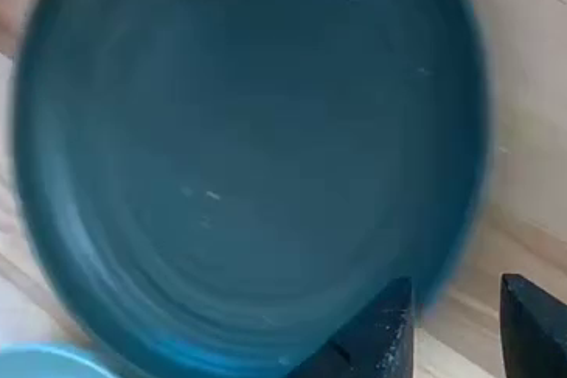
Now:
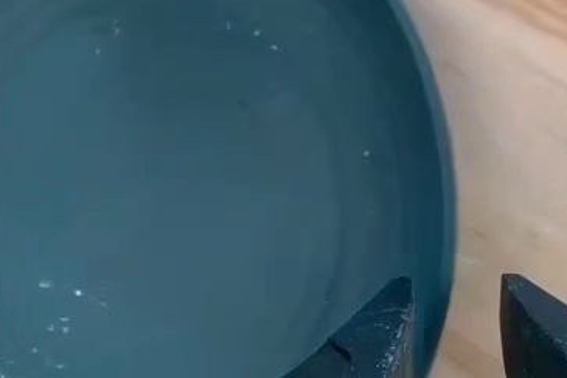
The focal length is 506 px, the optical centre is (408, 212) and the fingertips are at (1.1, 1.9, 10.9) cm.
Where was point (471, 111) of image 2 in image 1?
[505, 35]
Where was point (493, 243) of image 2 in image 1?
[521, 135]
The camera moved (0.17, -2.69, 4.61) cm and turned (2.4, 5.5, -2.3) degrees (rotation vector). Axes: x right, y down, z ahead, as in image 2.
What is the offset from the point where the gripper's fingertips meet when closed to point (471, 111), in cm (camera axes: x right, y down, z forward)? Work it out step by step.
Match in image 1: (505, 35)
Lens distortion: small
Corrected for the turn = (505, 35) rotated by (-2.4, -5.5, 2.3) degrees = (461, 64)
Shift in y = 64 - 111 = -47 px
Pixels from centre = 64 - 212 = -148 px
Depth = (focal length · move down - pixels from centre · move ahead) / shift = (506 · (-2.69) - (-148) · 4.61) / (-47) = (-1361.14 - (-682.28)) / (-47) = -678.86 / (-47) = 14.4 cm
Right of the camera = (x - centre x) · depth / focal length = (471 - 408) · 14.4 / 506 = 1.8 cm
Down from the camera = (y - centre y) · depth / focal length = (111 - 212) · 14.4 / 506 = -2.9 cm
From the fingertips = (right, down, depth) - fingertips = (1.8, -2.9, 14.4) - (1.1, 1.9, 10.9) = (0.7, -4.8, 3.5) cm
Between the fingers? no
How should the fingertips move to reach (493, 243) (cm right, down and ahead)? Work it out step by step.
Match in image 1: (521, 135)
Lens distortion: small
Corrected for the turn = (521, 135) rotated by (-2.4, -5.5, 2.3) degrees = (473, 161)
Shift in y = 161 - 243 = -82 px
Pixels from centre = 161 - 212 = -51 px
Depth = (focal length · move down - pixels from centre · move ahead) / shift = (506 · (-2.69) - (-51) · 4.61) / (-82) = (-1361.14 - (-235.11)) / (-82) = -1126.03 / (-82) = 13.7 cm
Right of the camera = (x - centre x) · depth / focal length = (493 - 408) · 13.7 / 506 = 2.3 cm
Down from the camera = (y - centre y) · depth / focal length = (243 - 212) · 13.7 / 506 = 0.8 cm
From the fingertips = (right, down, depth) - fingertips = (2.3, 0.8, 13.7) - (1.1, 1.9, 10.9) = (1.2, -1.1, 2.8) cm
Between the fingers? no
